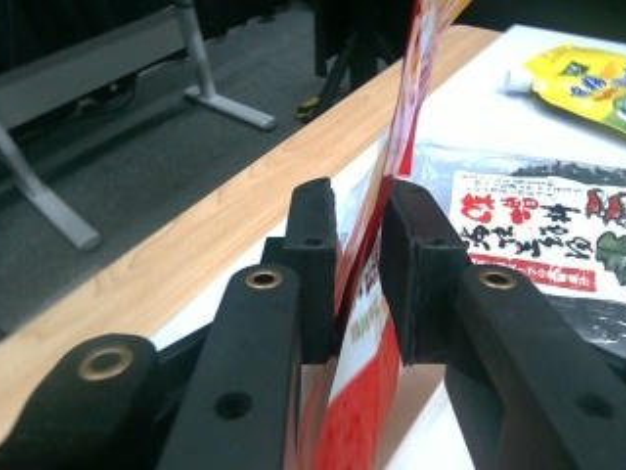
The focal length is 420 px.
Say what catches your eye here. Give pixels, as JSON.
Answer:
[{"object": "packet", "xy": [366, 267]}]

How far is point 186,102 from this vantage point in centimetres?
186.7

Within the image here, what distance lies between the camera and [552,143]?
375mm

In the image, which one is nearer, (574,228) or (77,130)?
(574,228)

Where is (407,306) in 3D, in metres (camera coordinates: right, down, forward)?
(0.019, 0.014, 0.084)

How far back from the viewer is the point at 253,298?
0.234ft

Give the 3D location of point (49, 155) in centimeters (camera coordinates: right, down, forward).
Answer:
(-97.1, -29.3, 159.1)

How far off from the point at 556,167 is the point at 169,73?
214.9 centimetres

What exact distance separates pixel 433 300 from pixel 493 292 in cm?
1.4

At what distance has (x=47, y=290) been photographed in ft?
3.661

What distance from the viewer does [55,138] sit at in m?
1.686

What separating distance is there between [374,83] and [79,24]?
1.278 meters

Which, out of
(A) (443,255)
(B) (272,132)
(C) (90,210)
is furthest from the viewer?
(B) (272,132)

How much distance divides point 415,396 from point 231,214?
219 millimetres

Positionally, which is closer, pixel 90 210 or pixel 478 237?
pixel 478 237

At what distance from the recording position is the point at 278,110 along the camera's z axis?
5.780 ft

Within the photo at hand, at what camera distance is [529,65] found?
1.434 ft

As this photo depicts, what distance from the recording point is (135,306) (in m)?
0.300
